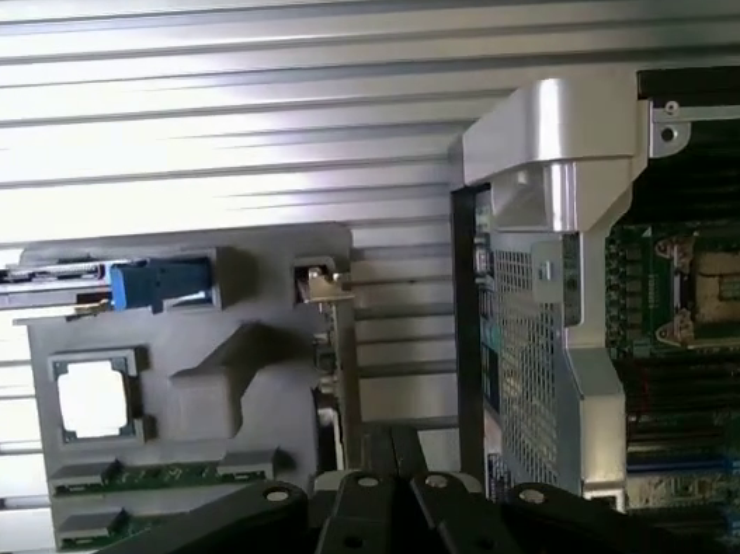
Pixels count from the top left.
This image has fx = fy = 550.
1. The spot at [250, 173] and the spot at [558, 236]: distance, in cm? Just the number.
21.3
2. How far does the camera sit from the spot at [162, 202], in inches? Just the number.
14.2
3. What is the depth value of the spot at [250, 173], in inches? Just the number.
14.2
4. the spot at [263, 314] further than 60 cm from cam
no
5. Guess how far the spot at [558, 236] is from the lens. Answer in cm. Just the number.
22.3
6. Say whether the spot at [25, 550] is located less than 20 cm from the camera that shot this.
no
